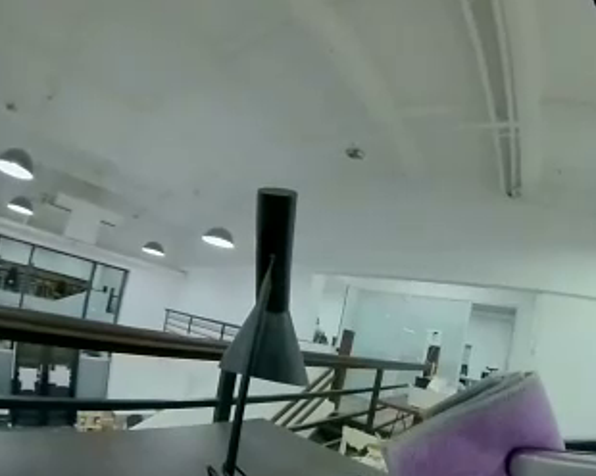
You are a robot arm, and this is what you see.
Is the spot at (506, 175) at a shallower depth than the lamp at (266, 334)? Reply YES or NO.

NO

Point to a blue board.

not visible

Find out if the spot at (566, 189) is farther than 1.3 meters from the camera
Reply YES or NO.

YES

